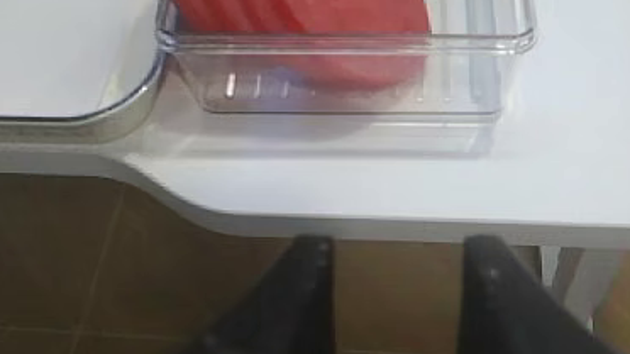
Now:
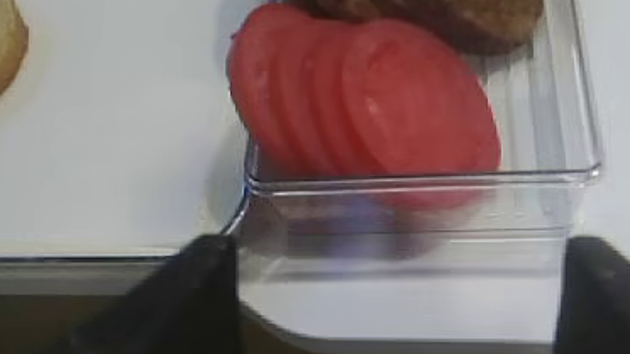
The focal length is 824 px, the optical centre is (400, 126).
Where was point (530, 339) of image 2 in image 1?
[452, 218]
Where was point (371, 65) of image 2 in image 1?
out of view
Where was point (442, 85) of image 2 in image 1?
out of view
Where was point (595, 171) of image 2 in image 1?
[526, 39]
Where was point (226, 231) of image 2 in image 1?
[132, 96]
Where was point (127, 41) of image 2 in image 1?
out of view
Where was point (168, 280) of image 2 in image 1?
on the gripper
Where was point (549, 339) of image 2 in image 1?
[472, 218]
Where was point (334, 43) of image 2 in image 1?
out of view
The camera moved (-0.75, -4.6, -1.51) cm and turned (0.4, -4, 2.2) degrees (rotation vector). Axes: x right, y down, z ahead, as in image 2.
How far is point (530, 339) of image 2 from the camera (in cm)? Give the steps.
Match in image 1: (452, 218)
Lens distortion: small
Without the rotation = (452, 218) rotated by (-0.4, 4, -2.2) degrees = (514, 221)
Parallax in y = 221 − 339 = -118 px
Pixels from centre = 221 − 126 = 95 px
Depth = (focal length × move down − pixels from centre × move ahead) ÷ parallax = (824 × (-4.6) − 95 × (-1.51)) ÷ (-118) = (-3790.4 − (-143.45)) ÷ (-118) = -3646.95 ÷ (-118) = 30.9 cm
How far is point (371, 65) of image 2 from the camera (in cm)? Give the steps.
Match in image 1: out of view, so can't triangulate
Depth ≈ 33.2 cm
